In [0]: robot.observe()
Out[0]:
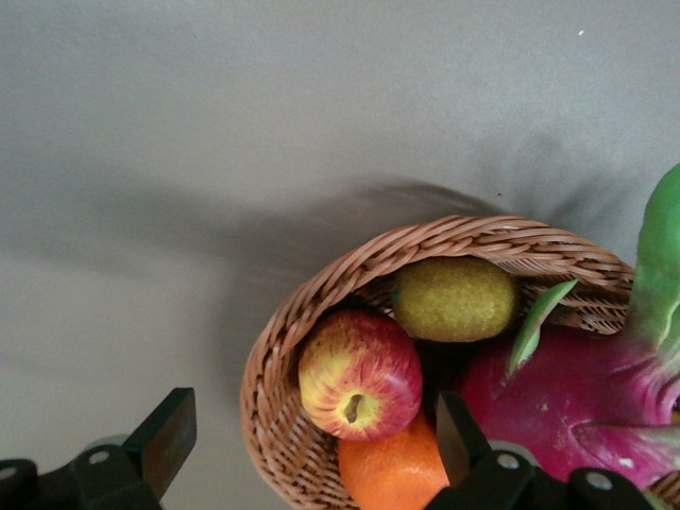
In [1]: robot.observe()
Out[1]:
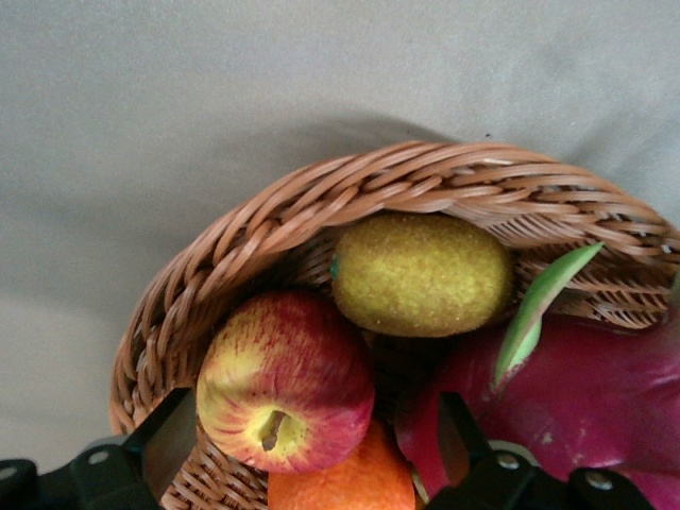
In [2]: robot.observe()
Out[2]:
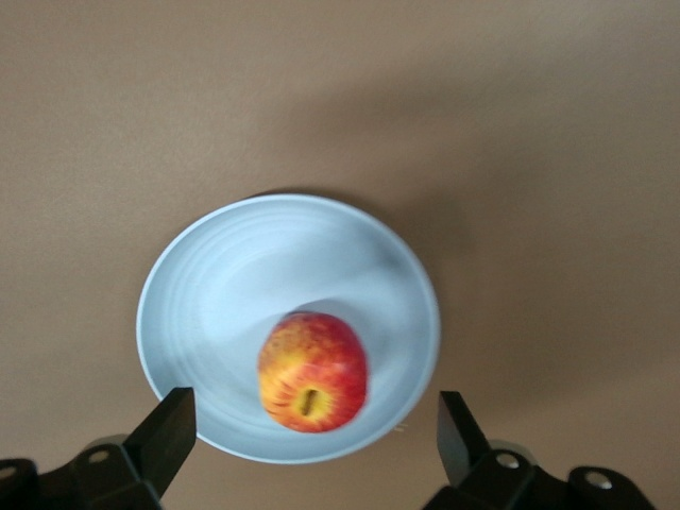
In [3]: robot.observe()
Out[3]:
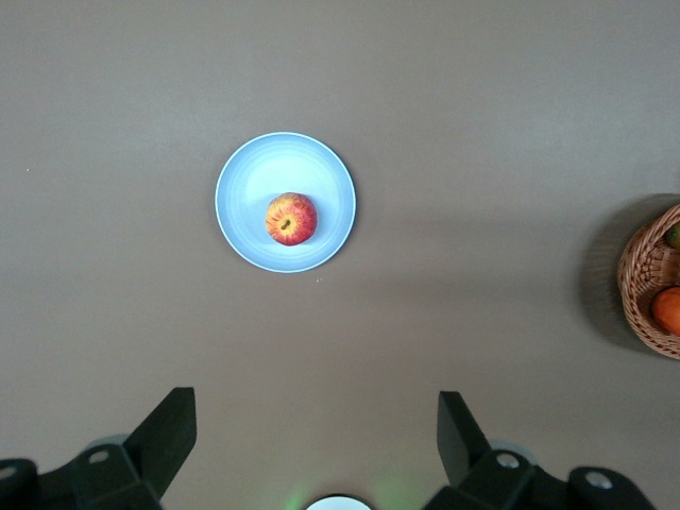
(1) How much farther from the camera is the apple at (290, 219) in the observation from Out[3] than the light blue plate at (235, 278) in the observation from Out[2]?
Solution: 0.272 meters
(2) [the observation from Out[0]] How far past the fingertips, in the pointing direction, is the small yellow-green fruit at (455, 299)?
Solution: 0.041 meters
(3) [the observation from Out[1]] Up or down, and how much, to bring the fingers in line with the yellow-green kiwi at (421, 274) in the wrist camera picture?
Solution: 0.060 meters up
